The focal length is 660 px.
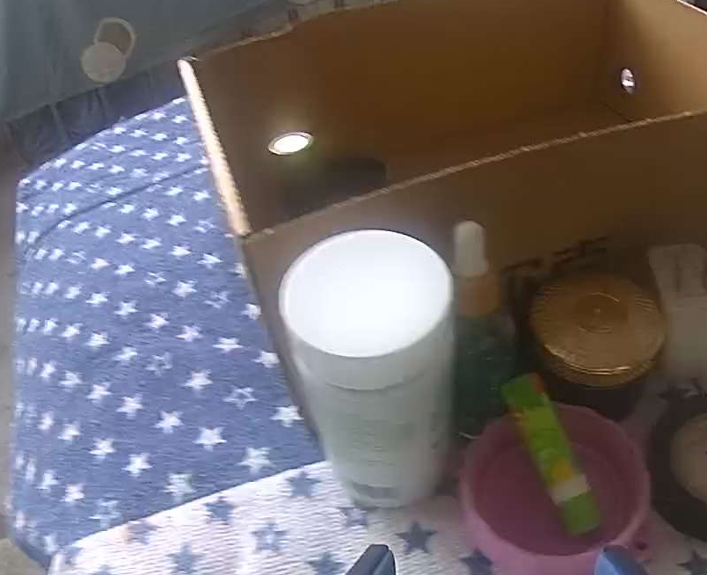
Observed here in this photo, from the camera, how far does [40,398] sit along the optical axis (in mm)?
362

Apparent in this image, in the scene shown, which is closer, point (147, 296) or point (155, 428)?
point (155, 428)

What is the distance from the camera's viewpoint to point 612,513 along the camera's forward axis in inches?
9.15

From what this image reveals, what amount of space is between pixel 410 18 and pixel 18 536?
0.395 m

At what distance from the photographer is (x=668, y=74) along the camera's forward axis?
0.411m

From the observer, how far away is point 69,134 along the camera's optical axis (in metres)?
1.812

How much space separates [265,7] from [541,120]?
155.4cm

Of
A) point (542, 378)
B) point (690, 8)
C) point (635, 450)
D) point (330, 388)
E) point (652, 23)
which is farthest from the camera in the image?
point (652, 23)

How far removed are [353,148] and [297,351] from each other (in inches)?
11.37

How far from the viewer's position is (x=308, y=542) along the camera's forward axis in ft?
0.838

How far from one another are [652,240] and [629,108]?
0.702 ft

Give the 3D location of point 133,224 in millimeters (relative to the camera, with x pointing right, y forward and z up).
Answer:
(-163, 465, 50)

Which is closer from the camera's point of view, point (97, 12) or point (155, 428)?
point (155, 428)

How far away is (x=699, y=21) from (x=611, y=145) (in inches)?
7.87

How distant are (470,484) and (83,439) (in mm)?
206

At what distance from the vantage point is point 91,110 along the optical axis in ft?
5.922

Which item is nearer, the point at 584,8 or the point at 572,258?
the point at 572,258

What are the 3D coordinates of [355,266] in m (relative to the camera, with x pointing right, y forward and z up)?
(0.001, 0.208, 0.007)

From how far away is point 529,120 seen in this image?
48.5 cm

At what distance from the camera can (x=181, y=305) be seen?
1.261 ft

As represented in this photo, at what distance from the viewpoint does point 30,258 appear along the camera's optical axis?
488 millimetres

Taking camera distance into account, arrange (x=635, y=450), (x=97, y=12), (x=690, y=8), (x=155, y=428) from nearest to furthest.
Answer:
(x=635, y=450)
(x=155, y=428)
(x=690, y=8)
(x=97, y=12)

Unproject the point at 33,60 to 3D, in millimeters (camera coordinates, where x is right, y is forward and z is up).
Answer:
(-896, 1581, 647)
